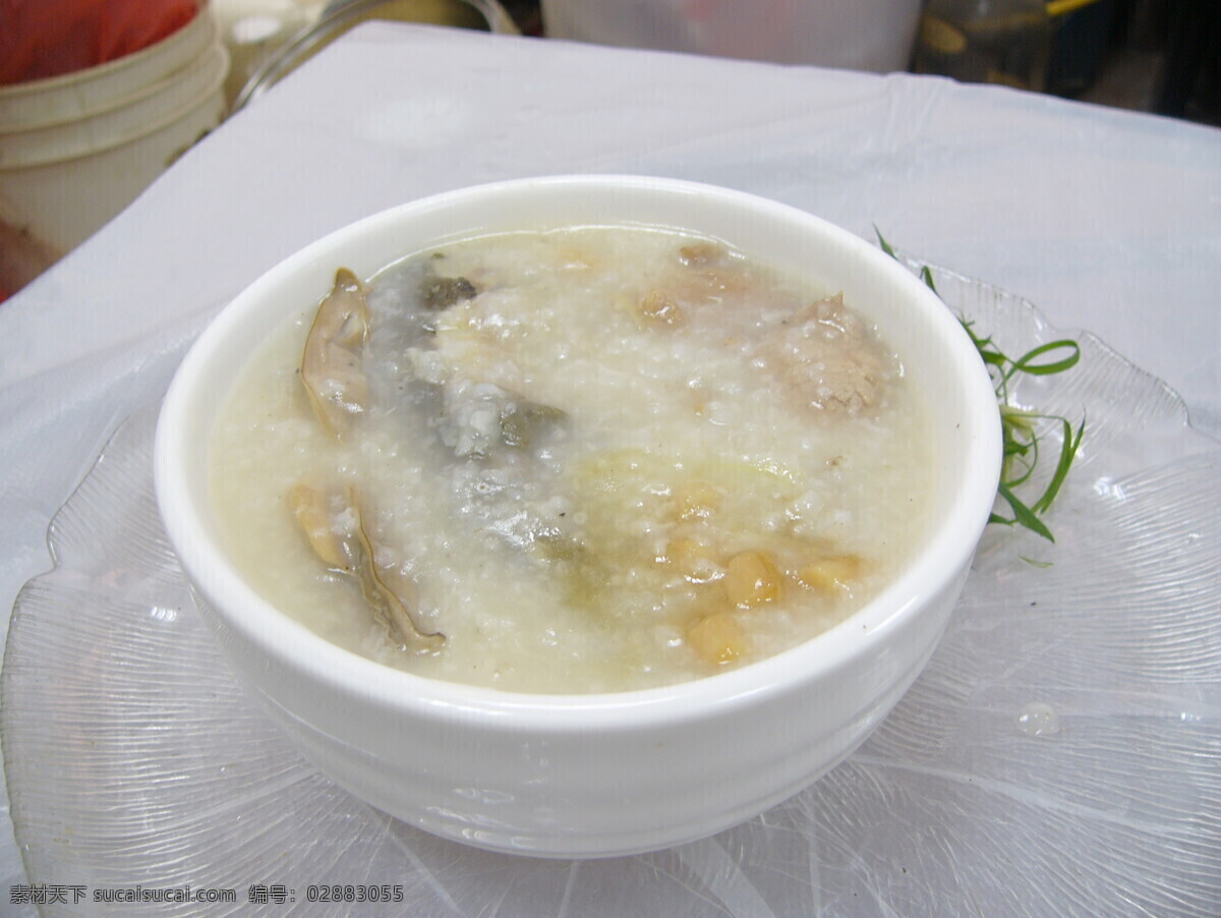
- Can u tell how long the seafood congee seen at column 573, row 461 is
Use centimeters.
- roughly 14.4 cm
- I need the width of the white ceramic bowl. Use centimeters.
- roughly 13.9 cm
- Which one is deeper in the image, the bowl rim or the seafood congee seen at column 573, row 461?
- the seafood congee
